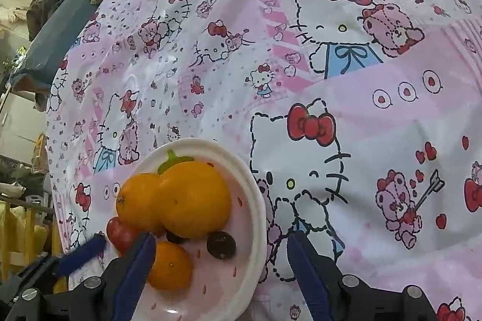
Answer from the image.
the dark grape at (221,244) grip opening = 0.9 in
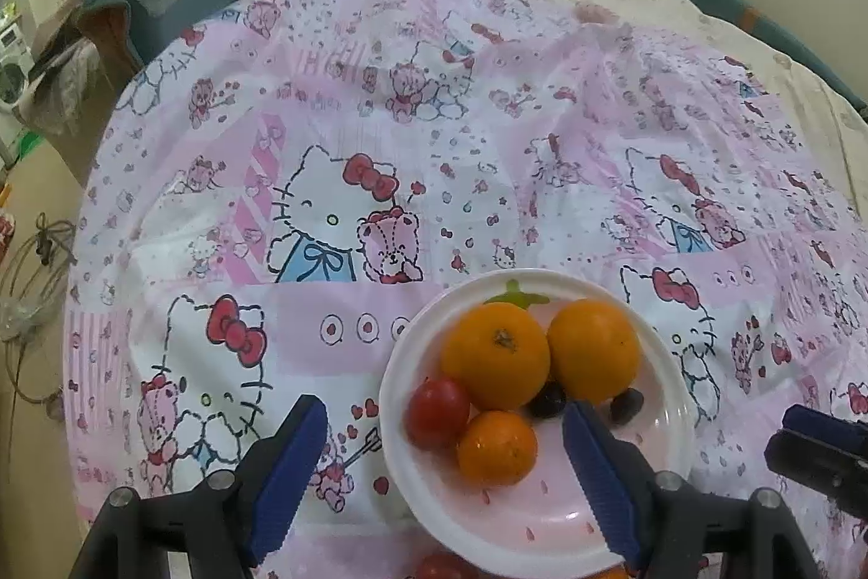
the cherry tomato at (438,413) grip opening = 1.3 in
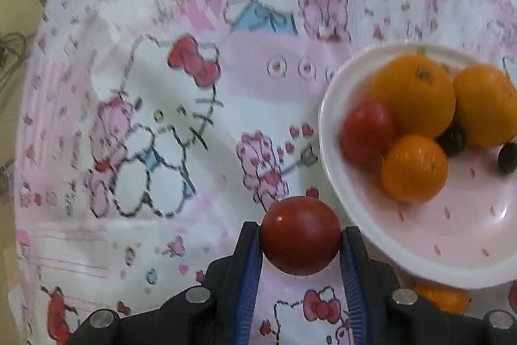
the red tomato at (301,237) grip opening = 1.1 in
